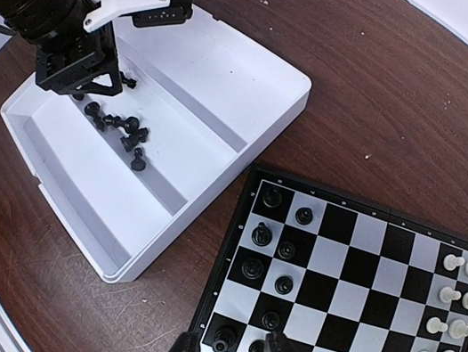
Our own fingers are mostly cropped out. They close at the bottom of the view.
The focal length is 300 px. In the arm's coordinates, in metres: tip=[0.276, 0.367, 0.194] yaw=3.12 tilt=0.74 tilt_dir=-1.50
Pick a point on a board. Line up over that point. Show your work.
Board: at (366, 268)
Where the gripper would land: (248, 308)
Offset right in the image ≈ 0.107 m
Offset up in the image ≈ 0.028 m
Image right, in the arm's axes = (cos(yaw), sin(yaw)) = (cos(3.12), sin(3.12)) = (-1.000, 0.022)
Image up, in the arm's axes = (-sin(yaw), cos(yaw)) = (-0.022, -1.000)
Move = offset right × image right + offset up × image up = 0.107 × (-1.000, 0.022) + 0.028 × (-0.022, -1.000) = (-0.108, -0.026) m
New position = tip + move = (0.276, 0.367) + (-0.108, -0.026) = (0.168, 0.341) m
Length of the move = √((-0.108)² + (-0.026)²) = 0.111 m
Lined up before the move (within 0.02 m)? 0.111 ≥ 0.02, so no
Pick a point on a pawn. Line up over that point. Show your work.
Pawn: at (452, 261)
Where the gripper would land: (248, 308)
Offset right in the image ≈ 0.204 m
Offset up in the image ≈ 0.022 m
Image right, in the arm's axes = (cos(yaw), sin(yaw)) = (cos(3.12), sin(3.12)) = (-1.000, 0.022)
Image up, in the arm's axes = (-sin(yaw), cos(yaw)) = (-0.022, -1.000)
Move = offset right × image right + offset up × image up = 0.204 × (-1.000, 0.022) + 0.022 × (-0.022, -1.000) = (-0.204, -0.018) m
New position = tip + move = (0.276, 0.367) + (-0.204, -0.018) = (0.072, 0.349) m
Length of the move = √((-0.204)² + (-0.018)²) = 0.205 m
Lined up before the move (within 0.02 m)? 0.205 ≥ 0.02, so no
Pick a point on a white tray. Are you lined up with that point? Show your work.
White tray: at (213, 98)
Where the gripper would land: (248, 308)
Offset right in the image ≈ -0.030 m
Offset up in the image ≈ 0.215 m
Image right, in the arm's axes = (cos(yaw), sin(yaw)) = (cos(3.12), sin(3.12)) = (-1.000, 0.022)
Image up, in the arm's axes = (-sin(yaw), cos(yaw)) = (-0.022, -1.000)
Move = offset right × image right + offset up × image up = -0.030 × (-1.000, 0.022) + 0.215 × (-0.022, -1.000) = (0.025, -0.216) m
New position = tip + move = (0.276, 0.367) + (0.025, -0.216) = (0.301, 0.151) m
Length of the move = √(0.025² + (-0.216)²) = 0.217 m
Lined up (within 0.02 m)? 0.217 ≥ 0.02, so no
